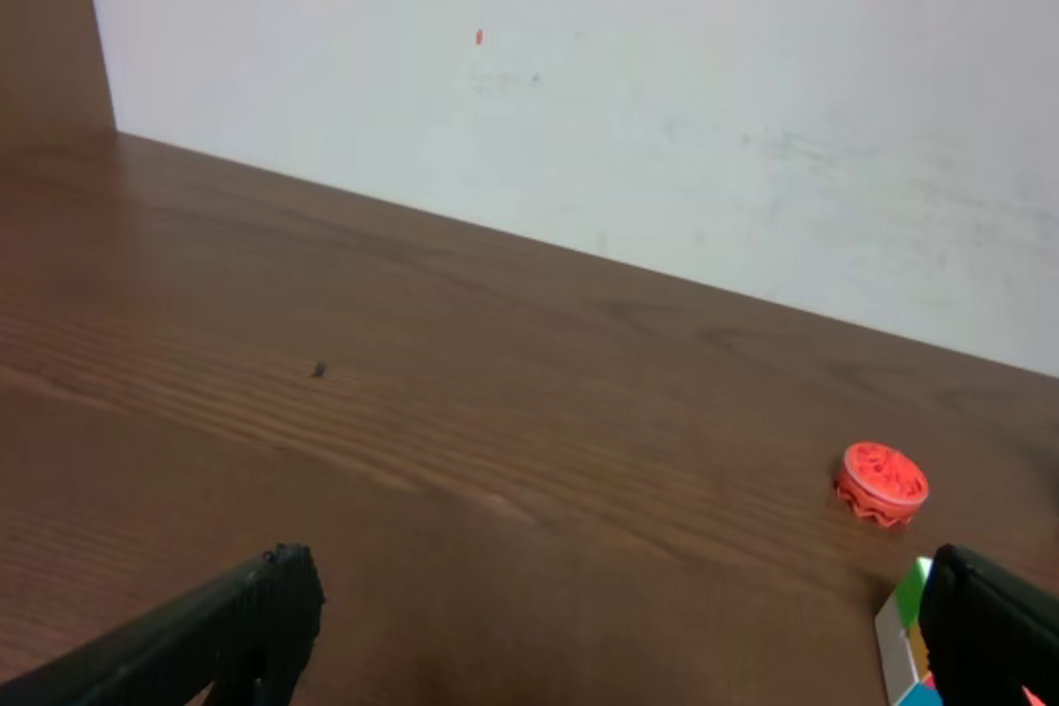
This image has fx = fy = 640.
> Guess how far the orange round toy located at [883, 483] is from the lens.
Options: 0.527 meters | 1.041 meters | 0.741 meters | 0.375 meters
0.375 meters
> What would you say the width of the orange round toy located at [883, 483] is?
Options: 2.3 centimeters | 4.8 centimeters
4.8 centimeters
